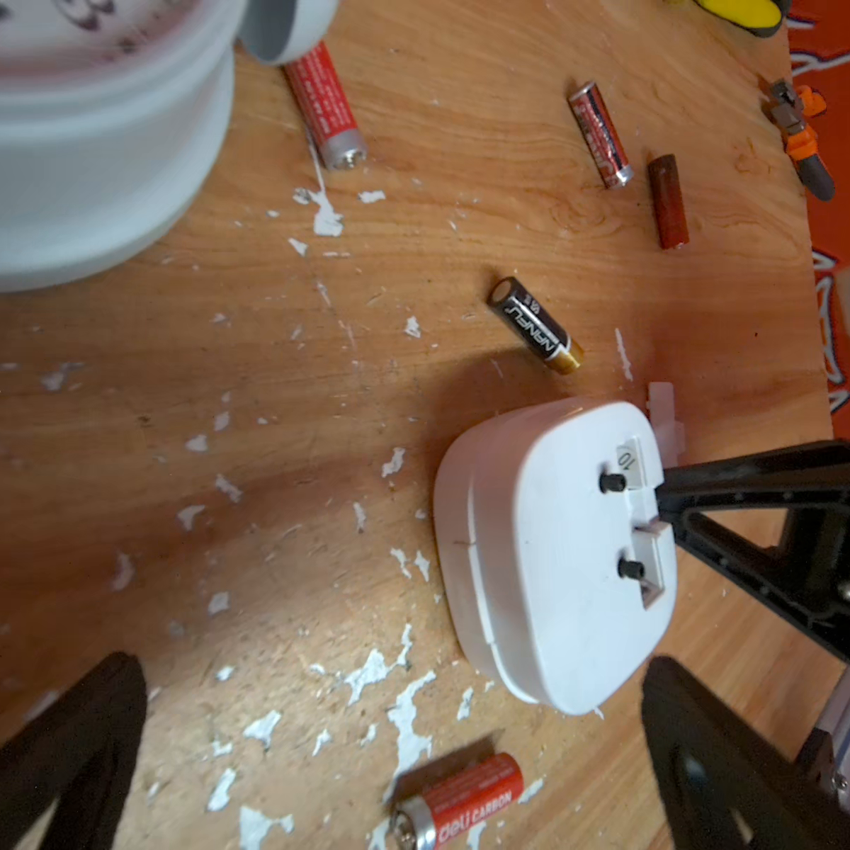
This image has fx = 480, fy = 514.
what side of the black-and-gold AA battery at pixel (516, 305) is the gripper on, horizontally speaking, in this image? left
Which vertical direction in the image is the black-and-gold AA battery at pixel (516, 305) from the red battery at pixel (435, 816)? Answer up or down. up
